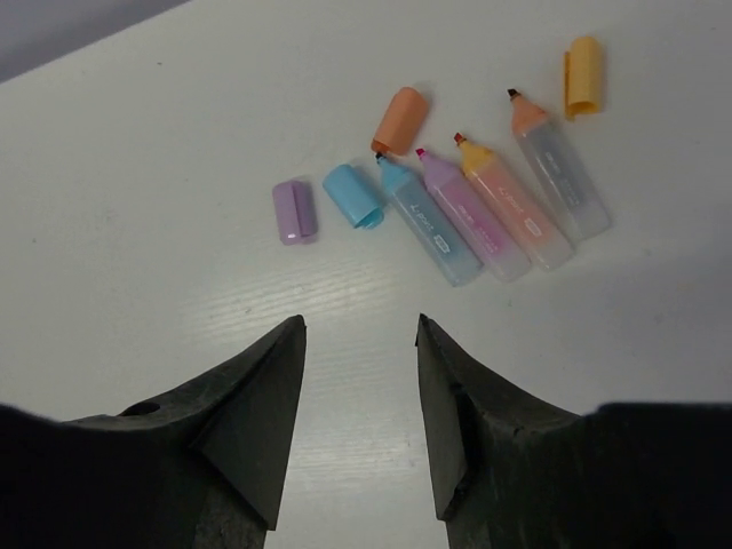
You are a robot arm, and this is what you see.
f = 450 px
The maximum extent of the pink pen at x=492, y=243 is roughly 10.4 cm.
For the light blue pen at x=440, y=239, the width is 2.1 cm.
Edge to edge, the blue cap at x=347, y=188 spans 2.6 cm.
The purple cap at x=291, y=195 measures 2.8 cm across.
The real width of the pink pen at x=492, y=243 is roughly 2.3 cm.
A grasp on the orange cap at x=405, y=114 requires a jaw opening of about 2.4 cm.
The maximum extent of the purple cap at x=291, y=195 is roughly 4.3 cm.
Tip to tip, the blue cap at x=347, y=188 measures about 4.7 cm.
